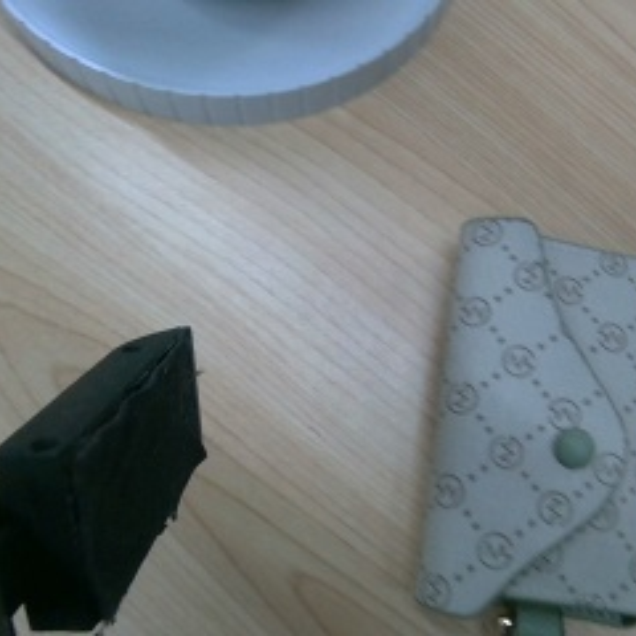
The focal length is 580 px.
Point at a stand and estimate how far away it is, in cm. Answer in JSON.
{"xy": [221, 51], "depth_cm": 17.7}
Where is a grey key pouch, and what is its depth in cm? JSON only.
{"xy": [549, 430], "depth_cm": 15.0}
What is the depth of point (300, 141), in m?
0.19
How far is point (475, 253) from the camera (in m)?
0.17
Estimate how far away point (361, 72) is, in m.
0.18
